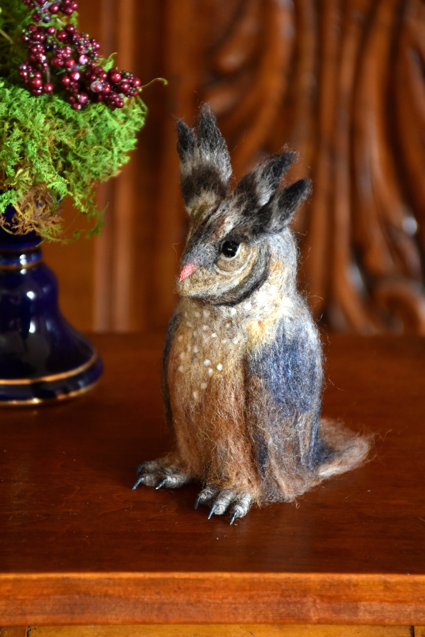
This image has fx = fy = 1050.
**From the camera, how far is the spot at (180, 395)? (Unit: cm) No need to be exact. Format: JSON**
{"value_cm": 46}

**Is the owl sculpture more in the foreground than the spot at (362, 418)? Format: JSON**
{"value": true}

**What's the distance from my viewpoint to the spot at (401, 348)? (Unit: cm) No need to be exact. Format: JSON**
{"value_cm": 66}

